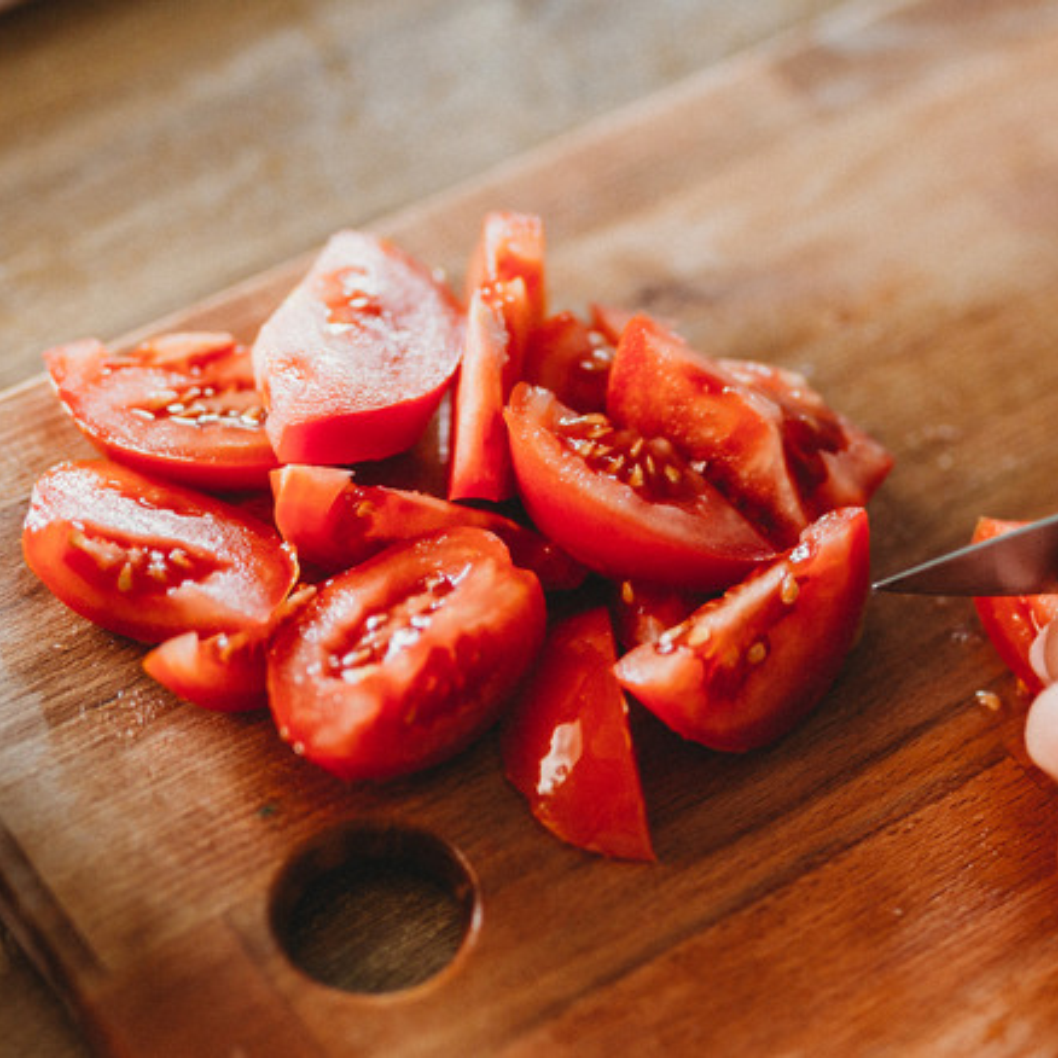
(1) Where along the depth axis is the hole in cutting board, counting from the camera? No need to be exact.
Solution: It's 39 centimetres away.
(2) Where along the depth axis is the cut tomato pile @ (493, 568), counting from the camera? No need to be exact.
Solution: It's 38 centimetres away.
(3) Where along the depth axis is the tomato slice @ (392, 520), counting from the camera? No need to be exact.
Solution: It's 39 centimetres away.
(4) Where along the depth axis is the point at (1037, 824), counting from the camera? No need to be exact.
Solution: It's 39 centimetres away.
